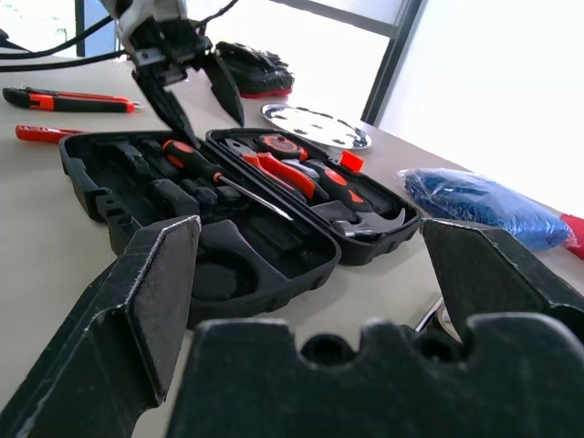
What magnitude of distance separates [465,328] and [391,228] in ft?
0.971

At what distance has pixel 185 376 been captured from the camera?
0.048 m

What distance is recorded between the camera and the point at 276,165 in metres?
0.381

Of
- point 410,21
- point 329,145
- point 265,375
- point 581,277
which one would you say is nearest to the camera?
point 265,375

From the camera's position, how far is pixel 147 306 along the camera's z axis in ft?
0.210

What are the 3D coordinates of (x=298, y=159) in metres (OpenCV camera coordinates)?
(0.014, -0.069, 0.431)

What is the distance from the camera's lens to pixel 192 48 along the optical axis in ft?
1.116

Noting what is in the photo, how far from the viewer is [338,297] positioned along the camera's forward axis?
0.273m

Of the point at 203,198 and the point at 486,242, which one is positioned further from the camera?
the point at 203,198

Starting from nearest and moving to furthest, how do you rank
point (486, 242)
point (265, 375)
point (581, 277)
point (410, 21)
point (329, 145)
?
1. point (265, 375)
2. point (486, 242)
3. point (581, 277)
4. point (329, 145)
5. point (410, 21)

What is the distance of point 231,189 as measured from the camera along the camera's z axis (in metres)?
0.320

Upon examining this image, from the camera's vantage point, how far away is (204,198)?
299 mm

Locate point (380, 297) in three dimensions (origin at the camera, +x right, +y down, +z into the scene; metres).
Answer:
(0.074, 0.064, 0.285)

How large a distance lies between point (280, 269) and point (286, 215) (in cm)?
5.8

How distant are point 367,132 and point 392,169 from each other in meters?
0.186

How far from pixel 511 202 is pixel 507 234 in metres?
0.422

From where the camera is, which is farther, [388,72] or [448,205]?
[388,72]

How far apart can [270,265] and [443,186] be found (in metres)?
0.312

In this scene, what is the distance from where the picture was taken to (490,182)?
1.545 ft

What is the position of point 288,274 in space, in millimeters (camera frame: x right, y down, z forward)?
(1, 42, 266)

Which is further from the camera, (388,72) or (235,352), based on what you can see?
(388,72)

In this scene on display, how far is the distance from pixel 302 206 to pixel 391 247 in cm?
9.4

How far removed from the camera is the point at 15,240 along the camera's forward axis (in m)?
0.231
